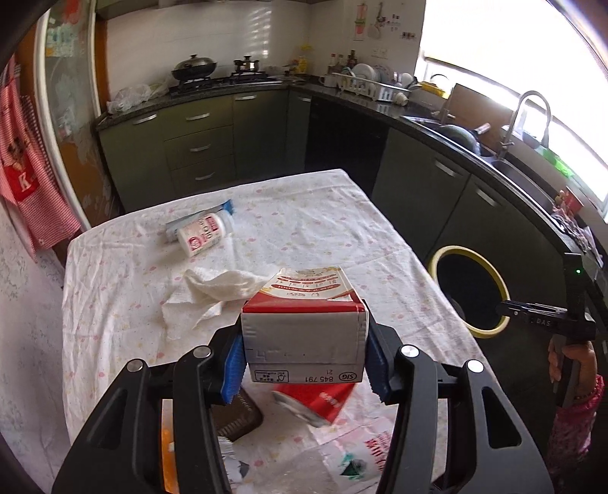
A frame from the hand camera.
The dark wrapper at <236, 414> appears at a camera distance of 0.17 metres.
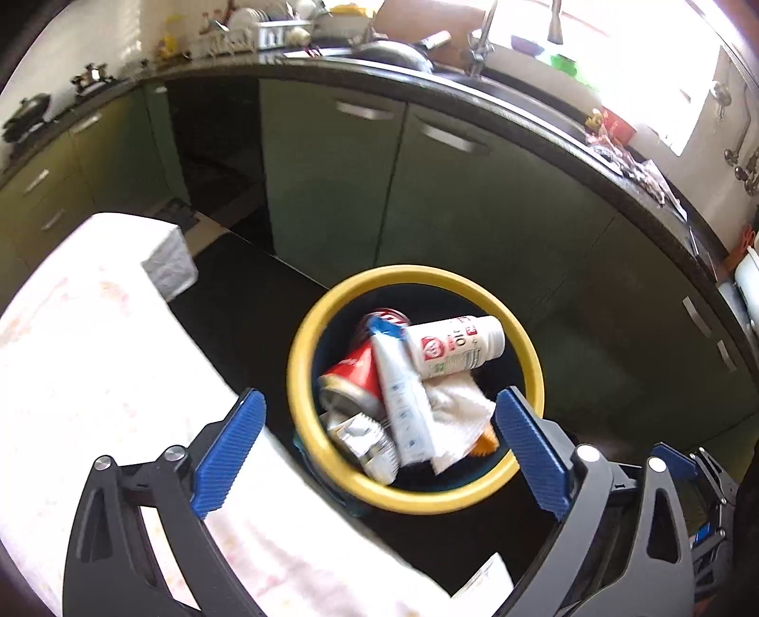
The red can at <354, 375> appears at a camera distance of 0.23 metres.
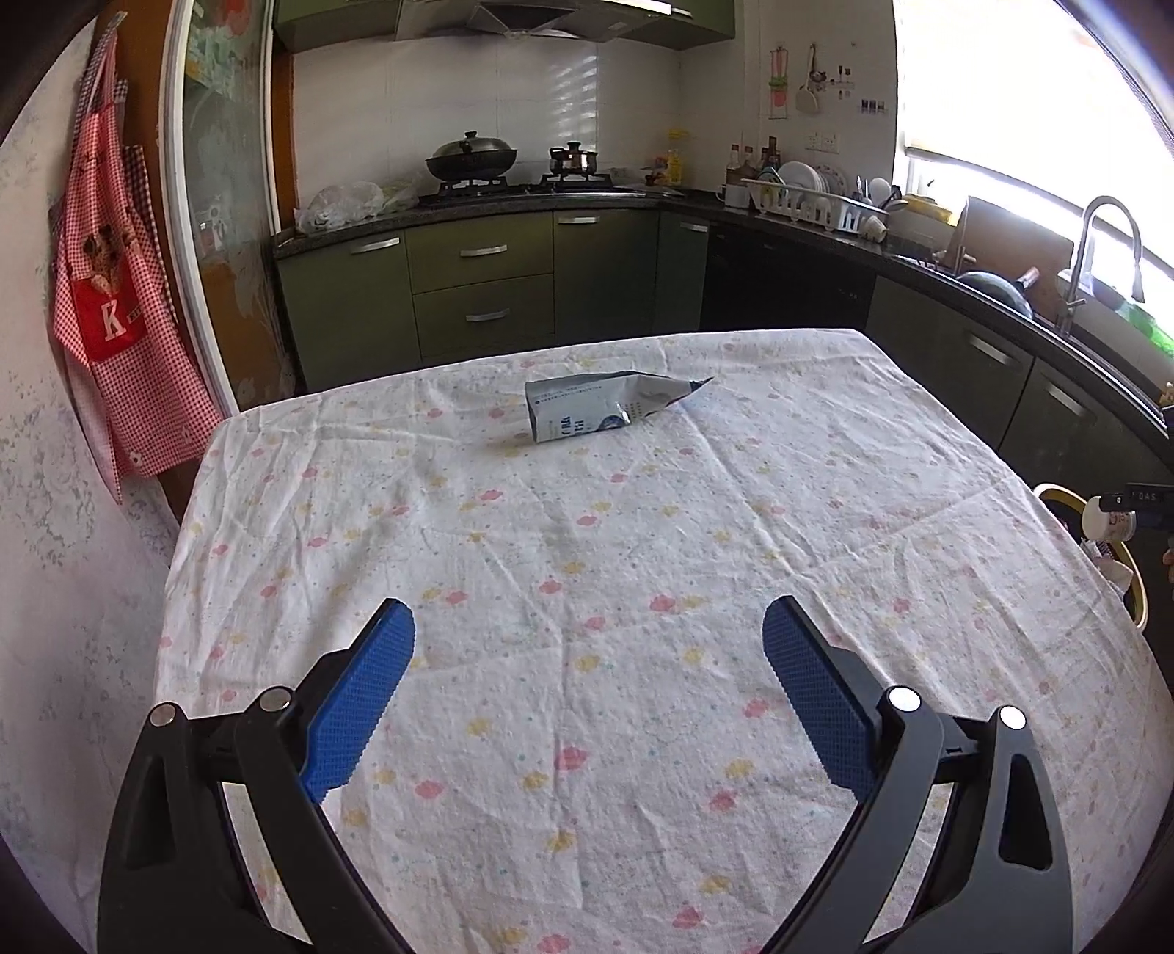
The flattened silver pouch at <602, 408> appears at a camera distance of 0.28 metres.
